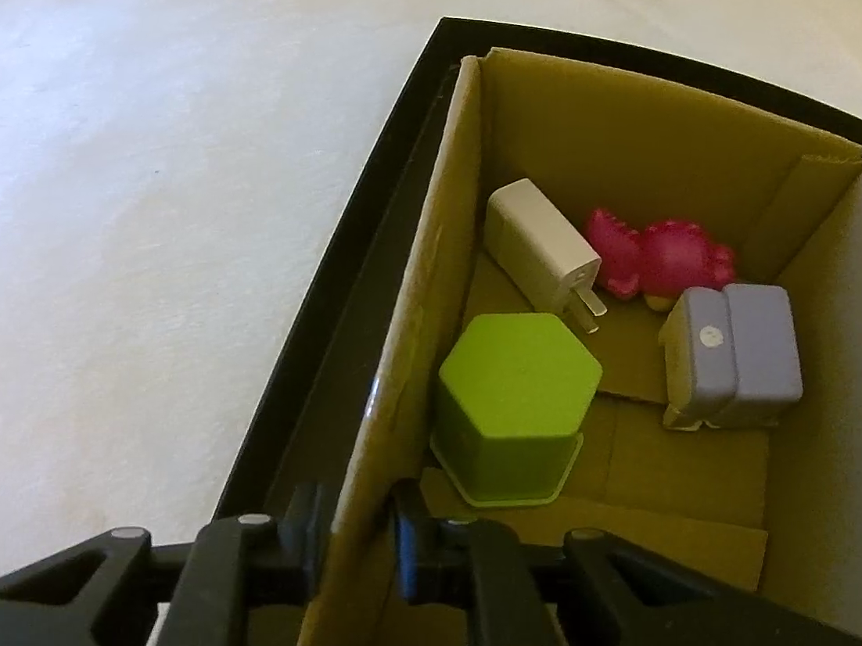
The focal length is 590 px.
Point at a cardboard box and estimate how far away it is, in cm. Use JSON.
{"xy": [414, 318], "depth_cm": 14.0}
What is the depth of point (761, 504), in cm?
17.9
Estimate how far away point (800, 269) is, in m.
0.17
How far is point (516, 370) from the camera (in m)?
0.16
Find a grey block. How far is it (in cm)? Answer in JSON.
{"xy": [739, 349], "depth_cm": 16.5}
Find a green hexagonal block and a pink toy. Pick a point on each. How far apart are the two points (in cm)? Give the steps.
Green hexagonal block: at (512, 408), depth: about 15.5 cm
Pink toy: at (665, 256), depth: about 18.6 cm
Difference in the image plane: about 8.4 cm
Depth difference = 18.6 - 15.5 = 3.1 cm
Total distance = sqrt(difference in the image plane^2 + depth difference^2) = sqrt(8.4^2 + 3.1^2) = 9.0 cm
